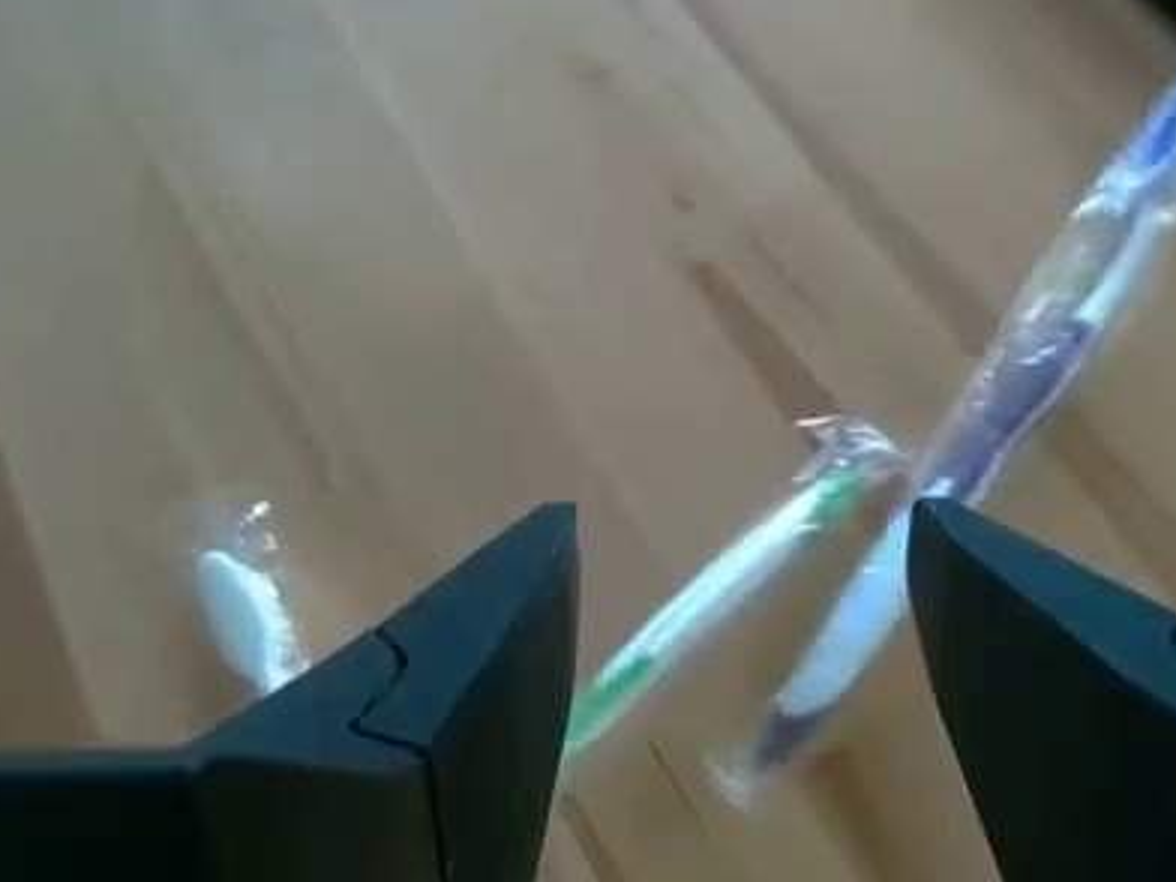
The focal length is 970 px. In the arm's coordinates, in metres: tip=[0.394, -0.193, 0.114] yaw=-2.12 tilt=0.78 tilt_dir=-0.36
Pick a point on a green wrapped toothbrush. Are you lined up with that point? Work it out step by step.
Green wrapped toothbrush: at (721, 577)
Going straight down, the gripper lands at: (805, 656)
Gap right in the image ≈ -0.018 m
Gap up in the image ≈ 0.017 m
Image right, in the arm's axes = (cos(yaw), sin(yaw)) = (cos(-2.12), sin(-2.12)) = (-0.522, -0.853)
Image up, in the arm's axes = (-sin(yaw), cos(yaw)) = (0.853, -0.522)
Move = gap right × image right + gap up × image up = -0.018 × (-0.522, -0.853) + 0.017 × (0.853, -0.522) = (0.024, 0.006) m
New position = tip + move = (0.394, -0.193) + (0.024, 0.006) = (0.418, -0.187) m
Distance to move = √(0.024² + 0.006²) = 0.025 m
Lined up (within 0.02 m)? 0.025 ≥ 0.02, so no
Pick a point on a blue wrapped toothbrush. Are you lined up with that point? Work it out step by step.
Blue wrapped toothbrush: at (1054, 322)
Going straight down, the gripper lands at: (805, 656)
Gap right in the image ≈ 0.061 m
Gap up in the image ≈ 0.073 m
Image right, in the arm's axes = (cos(yaw), sin(yaw)) = (cos(-2.12), sin(-2.12)) = (-0.522, -0.853)
Image up, in the arm's axes = (-sin(yaw), cos(yaw)) = (0.853, -0.522)
Move = gap right × image right + gap up × image up = 0.061 × (-0.522, -0.853) + 0.073 × (0.853, -0.522) = (0.030, -0.090) m
New position = tip + move = (0.394, -0.193) + (0.030, -0.090) = (0.424, -0.283) m
Distance to move = √(0.030² + (-0.090)²) = 0.095 m
Lined up (within 0.02 m)? 0.095 ≥ 0.02, so no
